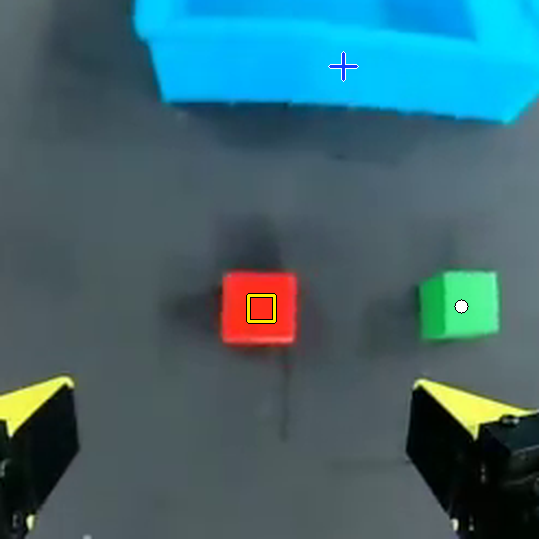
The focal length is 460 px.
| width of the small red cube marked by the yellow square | 3.3 cm. |
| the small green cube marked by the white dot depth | 19.7 cm. |
